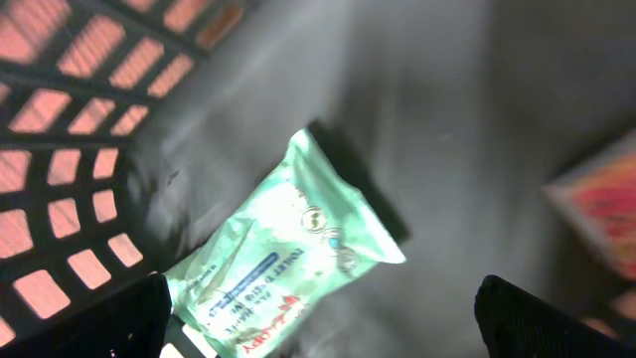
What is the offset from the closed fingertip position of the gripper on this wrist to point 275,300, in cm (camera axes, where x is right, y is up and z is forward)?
(-2.3, -3.0, 7.5)

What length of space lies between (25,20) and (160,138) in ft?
0.332

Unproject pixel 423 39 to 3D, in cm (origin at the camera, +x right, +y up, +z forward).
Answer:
(5.4, 7.3, 16.8)

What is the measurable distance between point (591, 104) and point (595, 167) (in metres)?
0.036

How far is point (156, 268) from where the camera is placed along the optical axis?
0.192m

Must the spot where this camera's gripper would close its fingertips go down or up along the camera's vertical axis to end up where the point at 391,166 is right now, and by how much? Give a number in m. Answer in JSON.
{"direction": "up", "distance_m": 0.041}

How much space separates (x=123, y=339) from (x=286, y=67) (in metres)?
0.147

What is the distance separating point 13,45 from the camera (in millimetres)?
99

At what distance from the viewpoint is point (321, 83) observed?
179 millimetres

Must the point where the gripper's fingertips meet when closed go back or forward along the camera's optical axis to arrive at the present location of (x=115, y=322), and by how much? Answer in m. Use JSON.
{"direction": "back", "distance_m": 0.021}

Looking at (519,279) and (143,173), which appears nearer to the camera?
(519,279)

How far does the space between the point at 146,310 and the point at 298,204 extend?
90 mm

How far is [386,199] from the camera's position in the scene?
0.184 metres

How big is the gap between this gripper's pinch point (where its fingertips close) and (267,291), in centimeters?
8.3

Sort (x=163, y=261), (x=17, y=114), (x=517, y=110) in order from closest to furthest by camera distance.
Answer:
(x=17, y=114) < (x=517, y=110) < (x=163, y=261)

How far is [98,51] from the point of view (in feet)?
0.401

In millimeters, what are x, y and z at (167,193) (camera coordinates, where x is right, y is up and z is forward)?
(-97, -9, 203)

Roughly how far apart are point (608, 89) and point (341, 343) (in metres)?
0.201

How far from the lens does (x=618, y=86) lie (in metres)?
0.158

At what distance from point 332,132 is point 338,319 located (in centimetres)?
11.4

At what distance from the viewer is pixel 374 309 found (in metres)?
0.195

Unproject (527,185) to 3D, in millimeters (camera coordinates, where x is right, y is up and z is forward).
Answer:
(110, -3, 171)

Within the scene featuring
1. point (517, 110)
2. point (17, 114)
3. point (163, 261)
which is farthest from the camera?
point (163, 261)

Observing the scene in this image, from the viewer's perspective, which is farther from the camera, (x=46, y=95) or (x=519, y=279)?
(x=519, y=279)

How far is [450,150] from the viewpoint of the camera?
175 millimetres

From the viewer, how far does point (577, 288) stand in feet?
0.573
